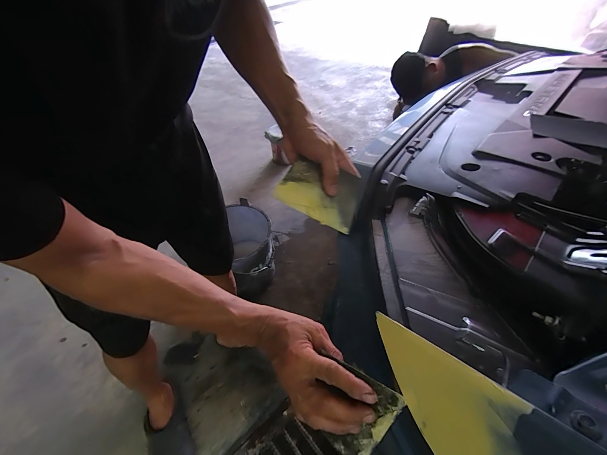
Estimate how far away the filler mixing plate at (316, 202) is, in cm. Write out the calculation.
Endpoints: (282, 178), (355, 210)
Actual size: about 11.8 cm
Size in the image = sqrt((355 - 282)^2 + (210 - 178)^2) = 80 px
Focal length: about 260 px
Depth = focal length * actual size / size in the image = 260 * 11.8 / 80 = 38.4 cm
